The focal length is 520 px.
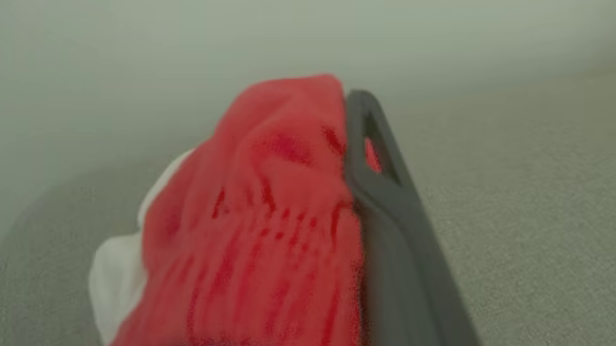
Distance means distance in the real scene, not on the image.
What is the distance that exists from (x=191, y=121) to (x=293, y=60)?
0.471ft

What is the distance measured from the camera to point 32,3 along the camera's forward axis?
0.488 metres

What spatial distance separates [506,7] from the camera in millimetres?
613

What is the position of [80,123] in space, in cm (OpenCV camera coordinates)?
(-25.7, -5.6, 59.6)

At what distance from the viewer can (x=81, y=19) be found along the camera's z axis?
511 mm

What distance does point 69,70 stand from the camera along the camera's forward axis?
546 millimetres

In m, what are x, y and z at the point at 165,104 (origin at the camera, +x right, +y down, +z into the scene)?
(-0.165, -0.080, 0.611)

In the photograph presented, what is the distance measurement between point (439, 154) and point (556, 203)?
9.7cm

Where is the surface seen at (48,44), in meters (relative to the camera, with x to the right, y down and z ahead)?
(-0.260, -0.129, 0.520)

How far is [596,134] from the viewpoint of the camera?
1.531 feet

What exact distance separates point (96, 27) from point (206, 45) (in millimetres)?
113

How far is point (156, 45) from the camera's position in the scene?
0.555 metres

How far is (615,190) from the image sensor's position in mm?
413

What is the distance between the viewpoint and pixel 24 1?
0.484 metres

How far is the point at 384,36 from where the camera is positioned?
61.2 centimetres
